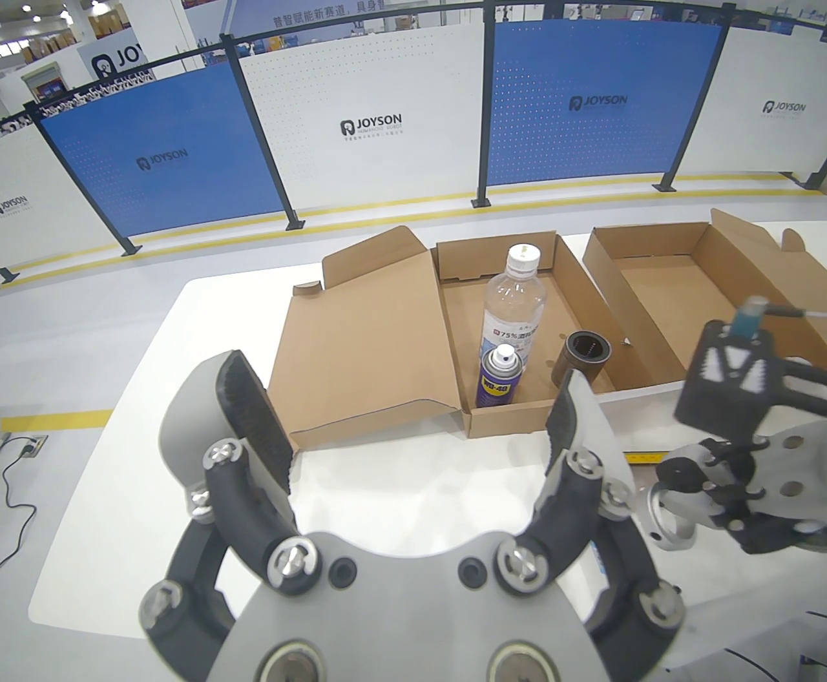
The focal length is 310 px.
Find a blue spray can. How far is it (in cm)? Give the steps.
Position in the image: (501, 368)
Opposite edges: (480, 374), (519, 379)
Size in the image = sqrt((519 - 480)^2 + (379 - 374)^2) = 39 px
Real size: about 4.1 cm
Distance = focal length * real size / size in the image = 310 * 4.1 / 39 = 32.6 cm
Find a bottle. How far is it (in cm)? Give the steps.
Position in the image: (515, 294)
Opposite edges: (484, 300), (543, 306)
Size in the image = sqrt((543 - 484)^2 + (306 - 300)^2) = 59 px
Real size: about 6.3 cm
Distance = focal length * real size / size in the image = 310 * 6.3 / 59 = 33.1 cm
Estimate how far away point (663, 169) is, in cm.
227.3
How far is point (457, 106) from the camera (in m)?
1.95
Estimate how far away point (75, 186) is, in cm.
219.2
